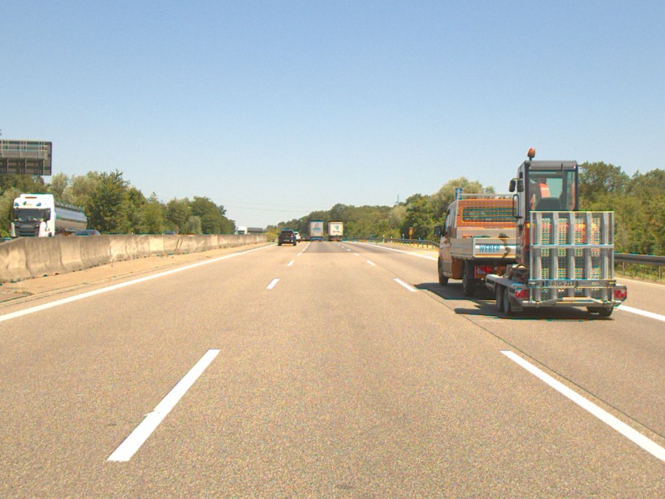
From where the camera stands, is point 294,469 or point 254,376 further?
point 254,376

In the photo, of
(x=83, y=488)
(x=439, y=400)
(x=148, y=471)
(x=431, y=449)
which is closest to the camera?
(x=83, y=488)

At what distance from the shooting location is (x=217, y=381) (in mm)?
9583

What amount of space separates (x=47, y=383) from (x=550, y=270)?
883 centimetres

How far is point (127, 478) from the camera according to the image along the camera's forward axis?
589 centimetres

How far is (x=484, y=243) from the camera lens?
1992 centimetres

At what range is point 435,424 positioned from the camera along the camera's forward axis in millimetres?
7530

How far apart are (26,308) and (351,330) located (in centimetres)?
681

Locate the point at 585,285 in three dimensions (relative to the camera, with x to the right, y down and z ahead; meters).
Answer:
(4.19, 0.57, 15.73)

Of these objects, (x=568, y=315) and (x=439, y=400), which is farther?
(x=568, y=315)

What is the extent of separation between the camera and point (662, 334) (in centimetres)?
1433

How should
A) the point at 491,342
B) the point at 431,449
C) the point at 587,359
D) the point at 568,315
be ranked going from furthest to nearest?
1. the point at 568,315
2. the point at 491,342
3. the point at 587,359
4. the point at 431,449

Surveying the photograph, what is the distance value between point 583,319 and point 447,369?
6.88 m

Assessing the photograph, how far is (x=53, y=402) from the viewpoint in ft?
27.3

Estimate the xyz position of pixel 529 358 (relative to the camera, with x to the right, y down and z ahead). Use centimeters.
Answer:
(237, 125, 1144)

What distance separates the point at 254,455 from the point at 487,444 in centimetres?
169

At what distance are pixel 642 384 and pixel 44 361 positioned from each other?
6.61m

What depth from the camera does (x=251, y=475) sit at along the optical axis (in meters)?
6.01

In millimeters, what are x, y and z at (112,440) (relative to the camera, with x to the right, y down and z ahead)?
(-1569, 1298, 6866)

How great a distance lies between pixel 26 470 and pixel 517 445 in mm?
3344

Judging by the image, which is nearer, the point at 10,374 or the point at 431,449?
the point at 431,449

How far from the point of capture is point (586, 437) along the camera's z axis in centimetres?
709

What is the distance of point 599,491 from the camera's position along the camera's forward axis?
5.65 m
